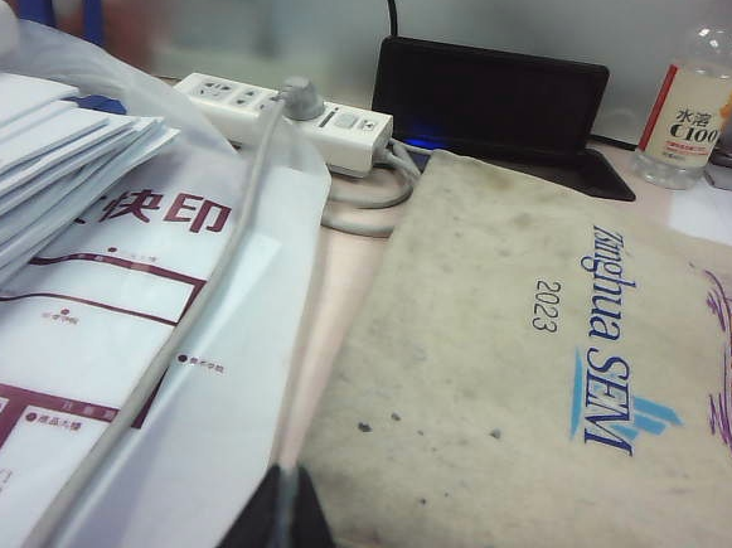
Are the gripper fingertips closer than 20 centimeters to the power strip at x=287, y=120? Return a boolean.
Answer:
False
